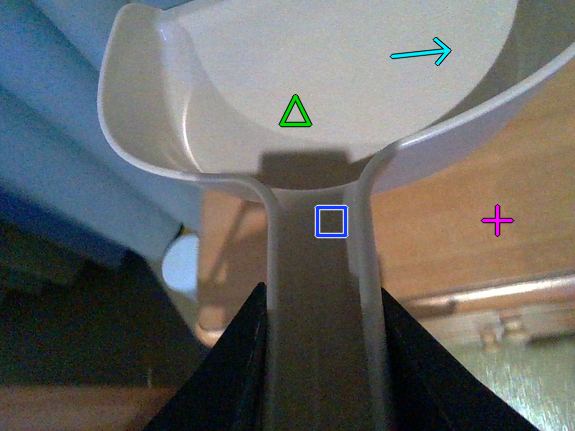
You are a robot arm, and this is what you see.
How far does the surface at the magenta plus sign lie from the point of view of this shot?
216 mm

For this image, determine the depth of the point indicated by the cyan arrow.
166 mm

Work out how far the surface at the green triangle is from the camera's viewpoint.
188 mm

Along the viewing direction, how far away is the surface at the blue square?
99 mm

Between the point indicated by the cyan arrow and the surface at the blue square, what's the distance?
122 mm

